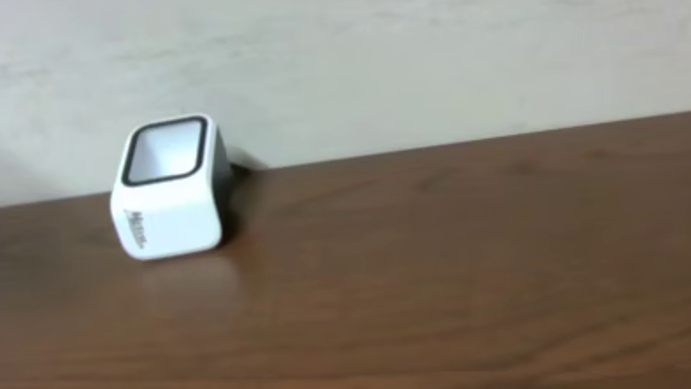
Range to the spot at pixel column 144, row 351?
39.7 centimetres
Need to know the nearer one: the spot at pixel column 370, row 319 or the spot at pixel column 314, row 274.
The spot at pixel column 370, row 319
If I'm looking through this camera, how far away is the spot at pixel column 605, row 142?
54.6 centimetres
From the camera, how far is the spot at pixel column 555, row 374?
30.1 centimetres
